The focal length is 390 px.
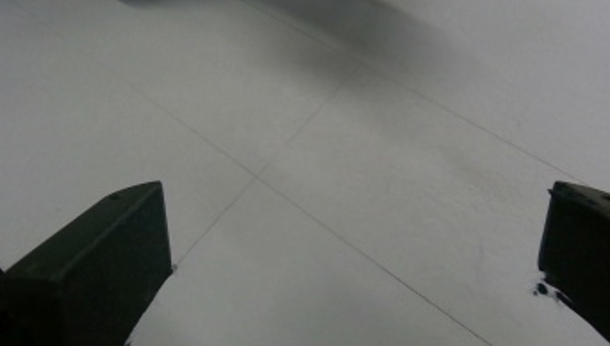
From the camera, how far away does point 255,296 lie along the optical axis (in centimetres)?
17.2

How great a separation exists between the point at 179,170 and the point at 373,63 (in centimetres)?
12.6

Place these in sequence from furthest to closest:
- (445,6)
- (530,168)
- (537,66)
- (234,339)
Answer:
(445,6)
(537,66)
(530,168)
(234,339)

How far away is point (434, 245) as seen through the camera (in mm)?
177

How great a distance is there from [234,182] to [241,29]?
0.356 ft

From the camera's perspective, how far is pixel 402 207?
0.186 metres

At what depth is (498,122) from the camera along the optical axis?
20.5cm

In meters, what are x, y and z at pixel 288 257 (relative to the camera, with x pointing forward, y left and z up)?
(0.179, 0.008, -0.039)

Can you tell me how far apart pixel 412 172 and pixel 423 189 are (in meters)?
0.011

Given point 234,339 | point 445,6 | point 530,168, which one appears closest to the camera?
point 234,339

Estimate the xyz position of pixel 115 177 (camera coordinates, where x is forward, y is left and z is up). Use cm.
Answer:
(20.5, 9.9, -0.2)

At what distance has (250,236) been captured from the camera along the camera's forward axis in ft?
0.608

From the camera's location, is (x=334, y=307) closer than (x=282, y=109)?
Yes

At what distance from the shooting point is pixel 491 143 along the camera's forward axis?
0.654 feet

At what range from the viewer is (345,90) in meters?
0.221

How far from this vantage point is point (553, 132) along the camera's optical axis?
20.0 cm

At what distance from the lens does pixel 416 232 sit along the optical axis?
7.11 inches

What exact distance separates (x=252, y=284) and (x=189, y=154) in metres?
0.078

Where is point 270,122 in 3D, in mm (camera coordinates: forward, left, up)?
(214, 19, 28)

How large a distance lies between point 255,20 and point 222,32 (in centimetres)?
2.3

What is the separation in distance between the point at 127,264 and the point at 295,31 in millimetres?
203

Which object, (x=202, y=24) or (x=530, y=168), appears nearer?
(x=530, y=168)

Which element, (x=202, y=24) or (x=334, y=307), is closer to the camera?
(x=334, y=307)
